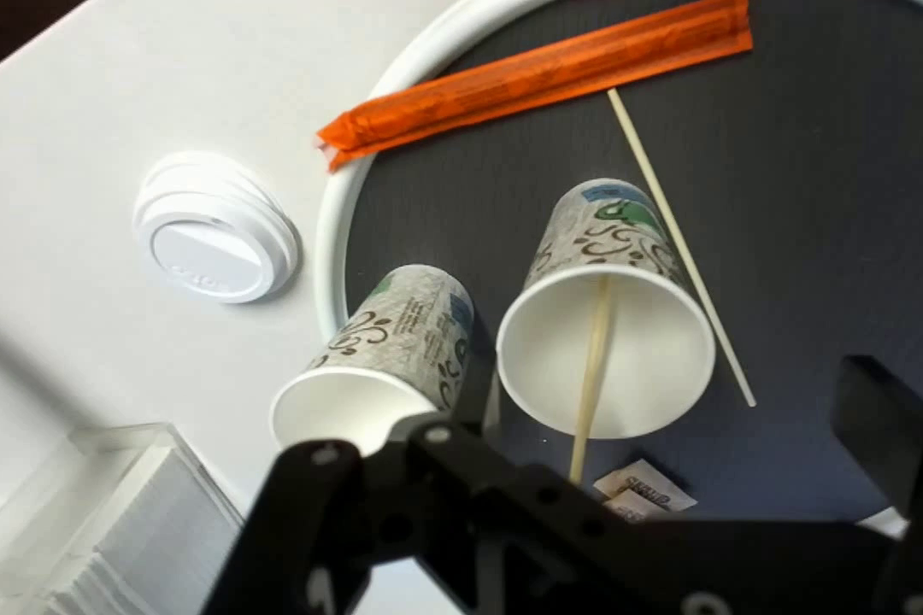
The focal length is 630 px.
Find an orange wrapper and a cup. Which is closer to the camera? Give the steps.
Orange wrapper: pixel (696, 32), depth ≈ 27.9 cm
Cup: pixel (605, 237), depth ≈ 24.7 cm
Depths: 24.7 < 27.9
Closer: cup
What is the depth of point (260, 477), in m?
0.529
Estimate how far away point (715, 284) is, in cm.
35.8
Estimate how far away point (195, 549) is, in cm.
51.3
